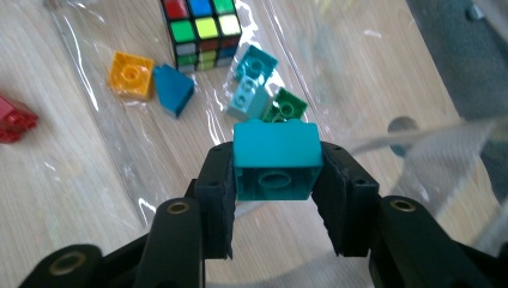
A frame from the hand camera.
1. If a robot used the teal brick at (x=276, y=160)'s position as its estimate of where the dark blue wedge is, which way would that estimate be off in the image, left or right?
right
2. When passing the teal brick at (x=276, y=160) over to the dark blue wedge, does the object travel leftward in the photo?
yes
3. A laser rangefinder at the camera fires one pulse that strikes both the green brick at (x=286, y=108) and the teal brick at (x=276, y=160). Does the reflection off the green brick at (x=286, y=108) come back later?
yes
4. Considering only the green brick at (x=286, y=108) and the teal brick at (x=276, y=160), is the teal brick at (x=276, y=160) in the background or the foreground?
the foreground
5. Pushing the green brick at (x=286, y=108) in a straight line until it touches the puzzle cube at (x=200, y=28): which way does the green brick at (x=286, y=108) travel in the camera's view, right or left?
left
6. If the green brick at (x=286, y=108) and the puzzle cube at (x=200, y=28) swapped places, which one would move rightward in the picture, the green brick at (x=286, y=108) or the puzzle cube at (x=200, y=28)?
the puzzle cube
